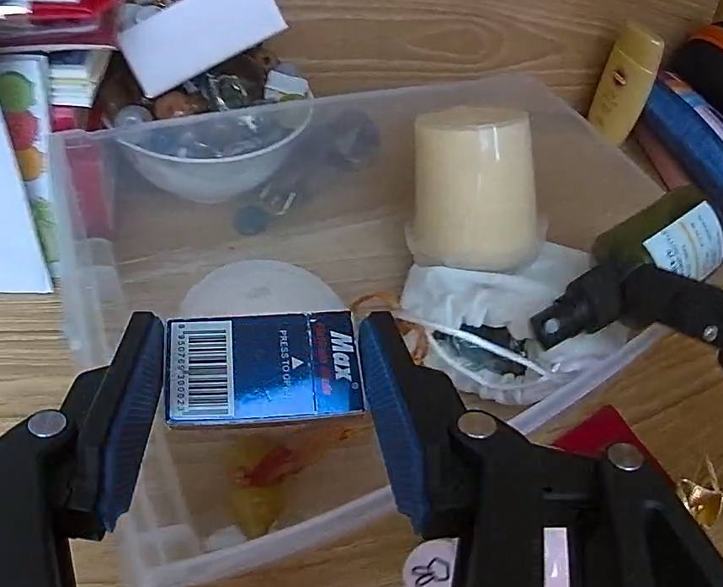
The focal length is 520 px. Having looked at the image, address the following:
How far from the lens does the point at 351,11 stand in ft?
0.912

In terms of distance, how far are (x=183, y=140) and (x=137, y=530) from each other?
0.154m

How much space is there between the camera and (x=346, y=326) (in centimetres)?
12.4

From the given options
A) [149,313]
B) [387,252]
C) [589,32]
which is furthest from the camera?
[589,32]

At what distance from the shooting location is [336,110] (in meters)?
0.218

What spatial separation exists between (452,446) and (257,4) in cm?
19.4

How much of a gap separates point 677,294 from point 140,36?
233 millimetres

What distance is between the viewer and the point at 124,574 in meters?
0.088

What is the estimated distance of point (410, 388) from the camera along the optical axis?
95 millimetres

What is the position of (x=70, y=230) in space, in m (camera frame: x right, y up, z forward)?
(-0.088, 0.017, 0.139)

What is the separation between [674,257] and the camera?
6.70 inches

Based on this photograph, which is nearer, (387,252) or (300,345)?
(300,345)

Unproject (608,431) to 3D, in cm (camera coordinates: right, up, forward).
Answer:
(11.6, -6.8, 21.6)

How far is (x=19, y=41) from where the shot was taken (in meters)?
0.136

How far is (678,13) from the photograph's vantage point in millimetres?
351

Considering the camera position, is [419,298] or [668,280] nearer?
[668,280]

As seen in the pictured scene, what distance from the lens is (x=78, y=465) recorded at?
6.9cm

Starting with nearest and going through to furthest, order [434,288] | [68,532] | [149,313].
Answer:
[68,532] → [149,313] → [434,288]

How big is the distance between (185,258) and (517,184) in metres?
0.156

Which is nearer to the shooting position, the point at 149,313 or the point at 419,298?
the point at 149,313

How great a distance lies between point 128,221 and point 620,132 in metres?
0.360

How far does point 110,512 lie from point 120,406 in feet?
0.065

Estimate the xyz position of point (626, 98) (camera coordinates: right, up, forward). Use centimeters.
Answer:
(21.1, 13.6, 34.1)
